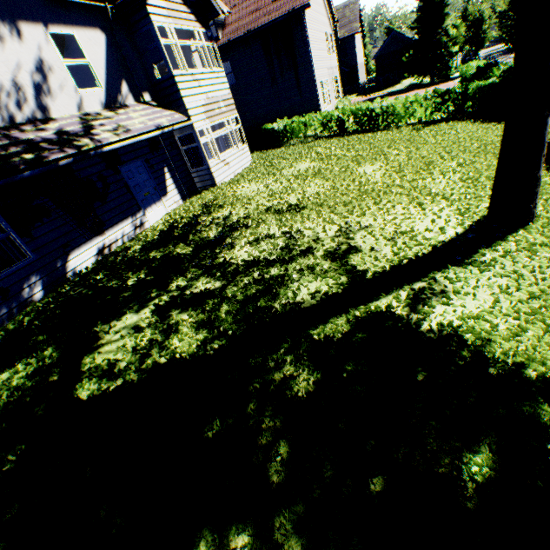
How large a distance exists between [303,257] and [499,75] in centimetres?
1835

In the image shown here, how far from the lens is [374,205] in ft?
26.5

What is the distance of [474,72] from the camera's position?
66.4ft

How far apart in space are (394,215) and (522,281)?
3371 millimetres

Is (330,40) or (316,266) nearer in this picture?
(316,266)

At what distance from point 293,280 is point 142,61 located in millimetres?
11266

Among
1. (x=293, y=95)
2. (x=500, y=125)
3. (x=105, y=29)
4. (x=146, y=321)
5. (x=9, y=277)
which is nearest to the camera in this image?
(x=146, y=321)

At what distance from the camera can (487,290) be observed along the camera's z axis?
463cm

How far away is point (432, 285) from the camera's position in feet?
16.0

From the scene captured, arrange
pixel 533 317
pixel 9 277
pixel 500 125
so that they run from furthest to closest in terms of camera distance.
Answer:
pixel 500 125 > pixel 9 277 > pixel 533 317

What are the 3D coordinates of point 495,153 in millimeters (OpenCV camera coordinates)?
(7957, -4383, 10043)

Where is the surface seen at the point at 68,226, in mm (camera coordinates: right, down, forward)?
(-6066, -1426, 8150)

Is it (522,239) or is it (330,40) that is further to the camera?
(330,40)

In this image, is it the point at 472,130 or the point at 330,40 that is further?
the point at 330,40

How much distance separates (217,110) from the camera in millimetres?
13119

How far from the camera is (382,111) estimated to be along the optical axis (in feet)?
55.7

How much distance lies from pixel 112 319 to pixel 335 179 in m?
8.53

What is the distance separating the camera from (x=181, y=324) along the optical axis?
16.7 feet

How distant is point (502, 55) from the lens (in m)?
40.8

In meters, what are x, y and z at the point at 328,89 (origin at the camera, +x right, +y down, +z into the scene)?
(4.46, -15.57, 23.42)

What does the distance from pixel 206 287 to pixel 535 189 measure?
7054 mm

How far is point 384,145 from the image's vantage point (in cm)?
1351

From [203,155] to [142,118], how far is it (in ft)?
9.59
